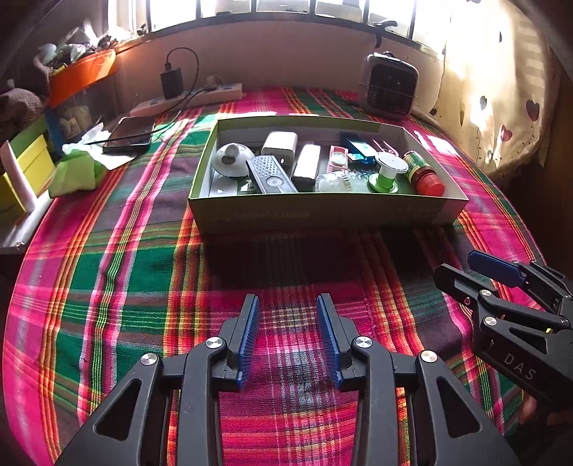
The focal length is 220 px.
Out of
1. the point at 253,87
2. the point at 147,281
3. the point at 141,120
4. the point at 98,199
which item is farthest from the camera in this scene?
the point at 253,87

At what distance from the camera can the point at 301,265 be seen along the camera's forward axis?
0.148 m

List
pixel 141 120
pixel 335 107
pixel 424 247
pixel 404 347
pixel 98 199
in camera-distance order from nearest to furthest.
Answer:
pixel 404 347 → pixel 424 247 → pixel 98 199 → pixel 141 120 → pixel 335 107

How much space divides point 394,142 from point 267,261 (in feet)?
0.815

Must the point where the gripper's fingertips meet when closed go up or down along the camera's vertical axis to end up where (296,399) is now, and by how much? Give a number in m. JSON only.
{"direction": "down", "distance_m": 0.048}

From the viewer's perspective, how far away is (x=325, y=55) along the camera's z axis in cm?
40.1

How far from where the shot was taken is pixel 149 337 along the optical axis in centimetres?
11.0

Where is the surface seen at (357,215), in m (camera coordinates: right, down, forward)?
(0.053, -0.021, 0.157)

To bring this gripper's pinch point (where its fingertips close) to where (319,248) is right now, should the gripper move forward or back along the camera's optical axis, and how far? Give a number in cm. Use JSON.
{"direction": "forward", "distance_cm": 2.7}

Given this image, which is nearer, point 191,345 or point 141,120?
point 191,345

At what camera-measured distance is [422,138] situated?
1.068ft

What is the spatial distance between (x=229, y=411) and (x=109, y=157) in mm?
303

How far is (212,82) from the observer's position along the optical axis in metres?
0.371

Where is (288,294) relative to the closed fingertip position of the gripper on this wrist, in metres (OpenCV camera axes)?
(0.002, -0.003, 0.004)

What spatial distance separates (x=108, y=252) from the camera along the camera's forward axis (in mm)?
145

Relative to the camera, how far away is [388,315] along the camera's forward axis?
0.127 metres

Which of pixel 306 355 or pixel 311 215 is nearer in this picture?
pixel 306 355

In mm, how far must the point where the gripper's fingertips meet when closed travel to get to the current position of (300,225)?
56

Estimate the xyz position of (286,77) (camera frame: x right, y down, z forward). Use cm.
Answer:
(0.1, -42.4, 44.8)

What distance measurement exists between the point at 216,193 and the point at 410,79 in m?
0.420

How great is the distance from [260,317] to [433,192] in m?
0.195

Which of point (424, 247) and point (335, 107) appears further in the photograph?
point (335, 107)

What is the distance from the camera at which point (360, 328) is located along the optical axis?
0.122 meters

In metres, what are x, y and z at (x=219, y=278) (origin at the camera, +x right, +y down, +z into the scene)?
(-0.044, 0.023, 0.139)

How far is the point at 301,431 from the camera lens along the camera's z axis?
0.084m

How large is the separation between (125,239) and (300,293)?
153mm

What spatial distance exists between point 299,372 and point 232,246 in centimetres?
9.5
